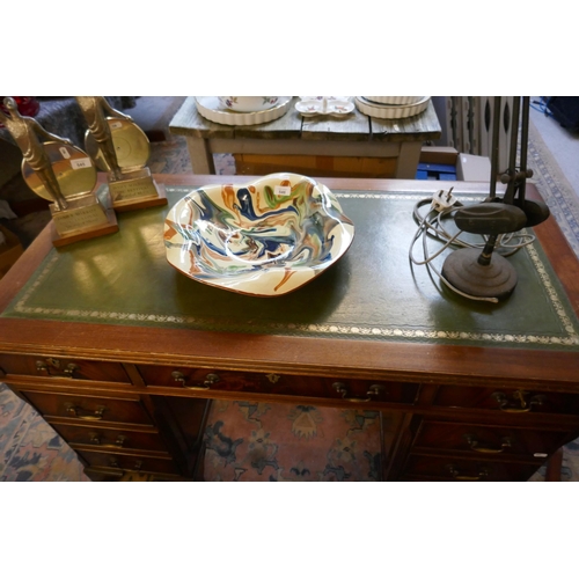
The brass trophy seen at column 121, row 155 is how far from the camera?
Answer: 1.14 metres
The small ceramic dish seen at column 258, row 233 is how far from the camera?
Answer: 1.09 metres
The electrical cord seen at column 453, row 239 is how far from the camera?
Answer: 0.98 metres
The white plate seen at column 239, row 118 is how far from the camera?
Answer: 1.57 metres
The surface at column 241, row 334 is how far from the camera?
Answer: 0.90 metres
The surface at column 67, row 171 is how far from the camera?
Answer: 1.05 metres
